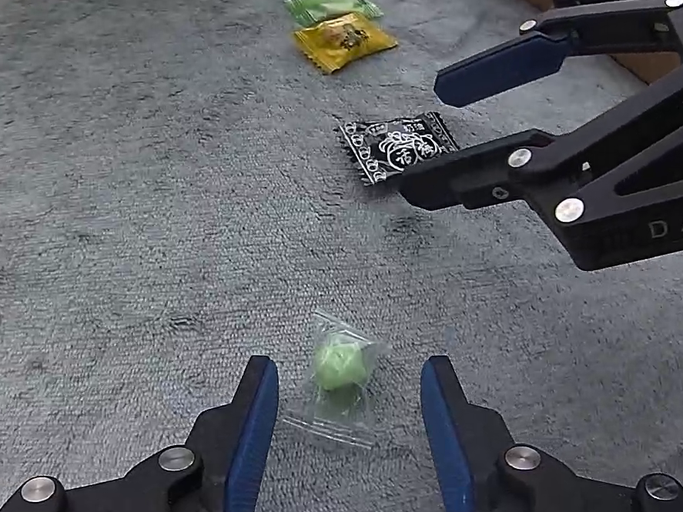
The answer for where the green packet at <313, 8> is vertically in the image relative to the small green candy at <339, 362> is up.
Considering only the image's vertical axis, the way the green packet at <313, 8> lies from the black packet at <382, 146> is up.
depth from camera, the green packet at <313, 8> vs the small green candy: farther
